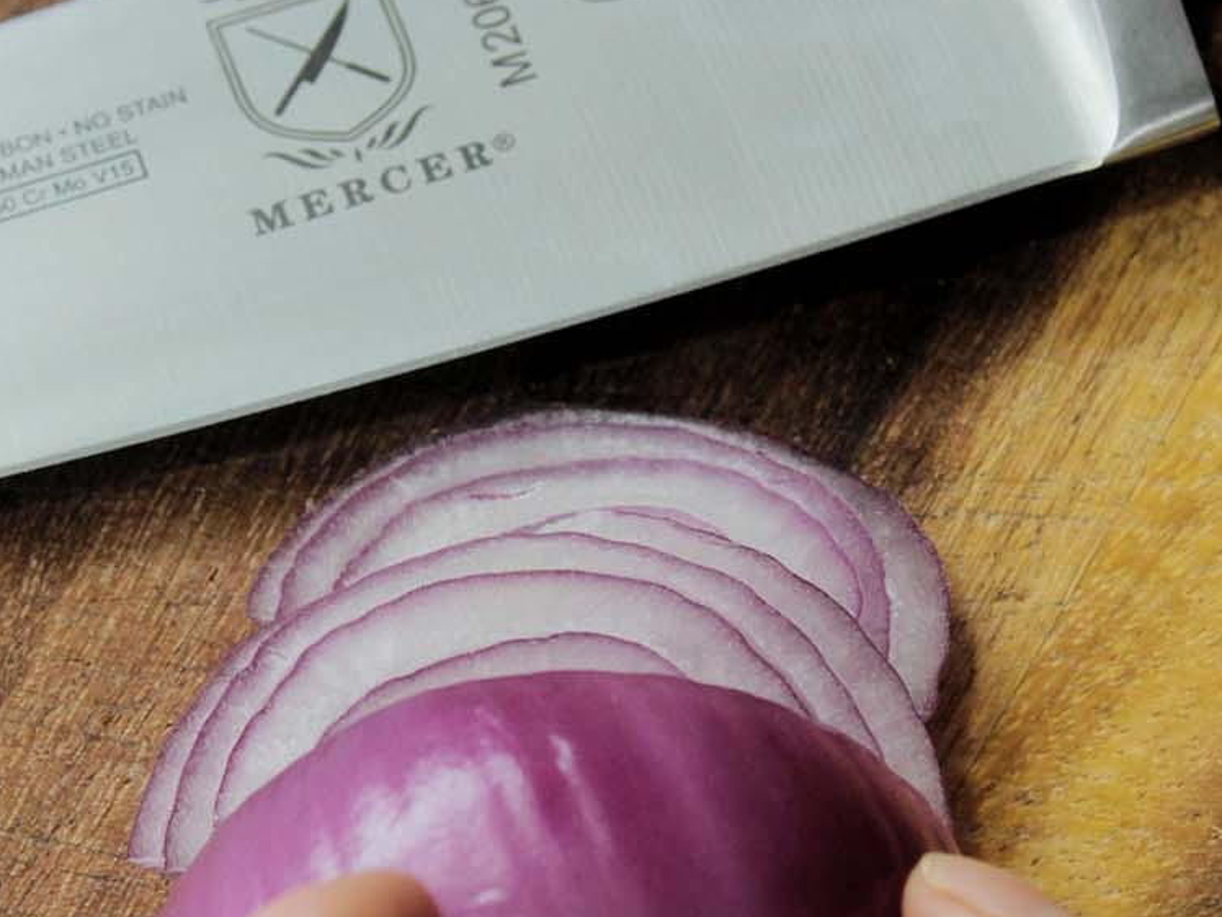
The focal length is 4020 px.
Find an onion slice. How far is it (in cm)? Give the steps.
Pixel: (515, 610)
Edge pixels: (196, 698), (855, 628)
Size in pixels = √((855 - 196)² + (698 - 628)²) = 663 px
Real size ≈ 6.7 cm
Depth = focal length · real size / size in pixels = 4020 · 6.7 / 663 = 40.6 cm
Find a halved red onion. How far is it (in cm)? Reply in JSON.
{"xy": [619, 916], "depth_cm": 35.4}
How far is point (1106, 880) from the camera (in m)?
0.412
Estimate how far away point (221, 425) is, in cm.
44.9
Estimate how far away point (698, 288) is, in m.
0.446
